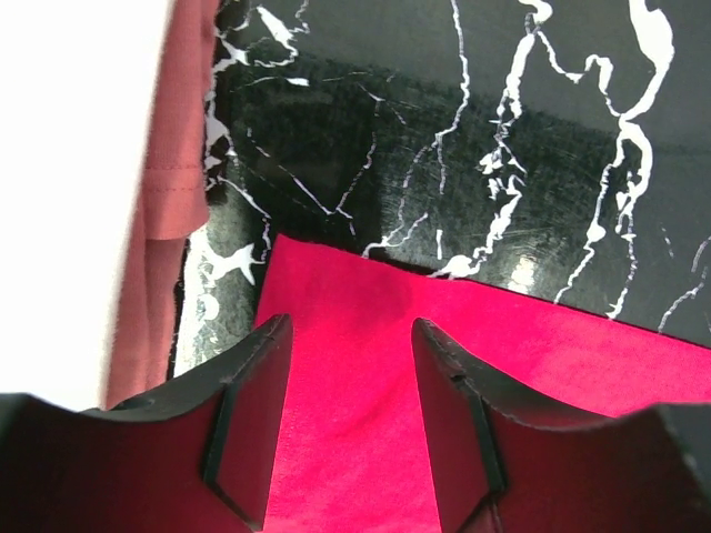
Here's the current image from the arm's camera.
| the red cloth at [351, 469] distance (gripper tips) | 7.4cm |
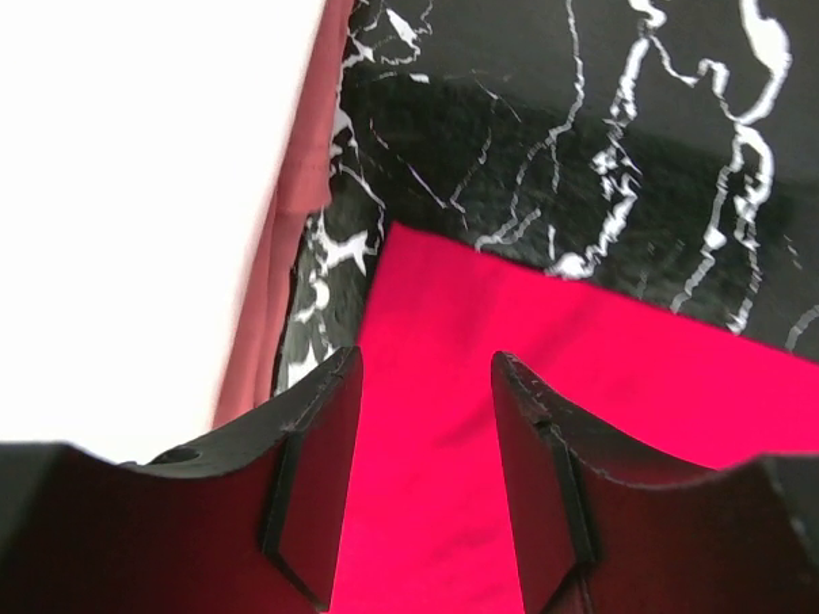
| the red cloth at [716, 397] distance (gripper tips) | 13.6cm |
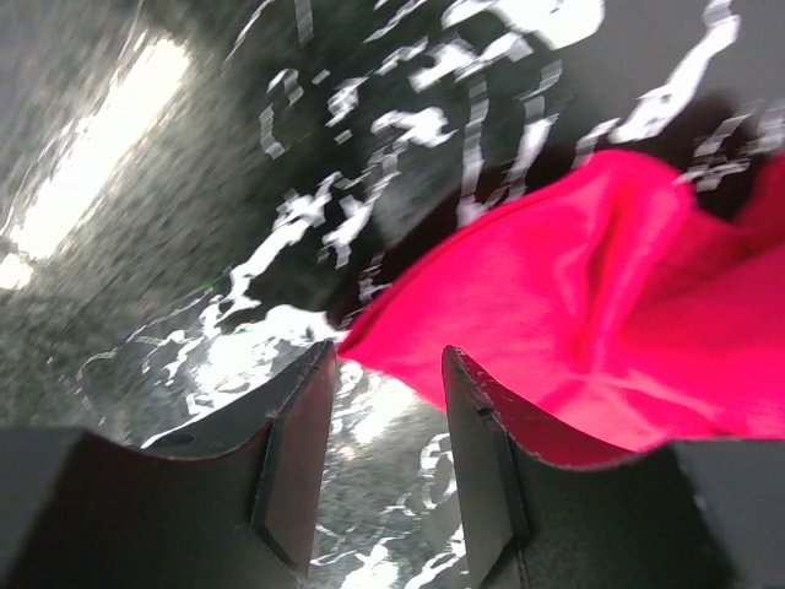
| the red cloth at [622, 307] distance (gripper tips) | 9.0cm |
